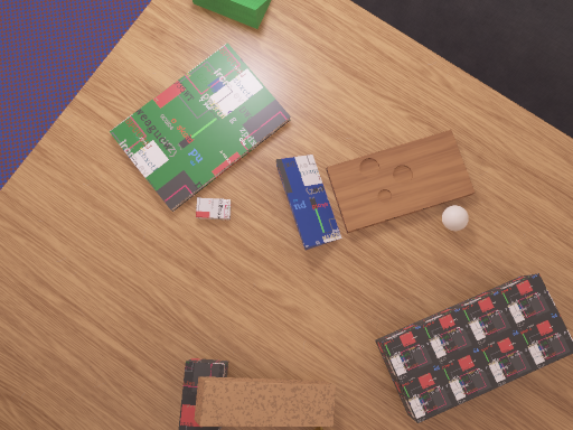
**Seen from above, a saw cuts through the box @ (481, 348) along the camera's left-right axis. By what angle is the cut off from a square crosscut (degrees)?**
70°

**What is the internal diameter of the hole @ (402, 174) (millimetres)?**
31 mm

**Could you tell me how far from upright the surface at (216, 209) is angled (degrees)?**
90°

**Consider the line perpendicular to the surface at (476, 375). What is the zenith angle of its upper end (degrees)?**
0°

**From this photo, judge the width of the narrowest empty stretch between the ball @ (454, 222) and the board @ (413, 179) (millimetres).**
9 mm

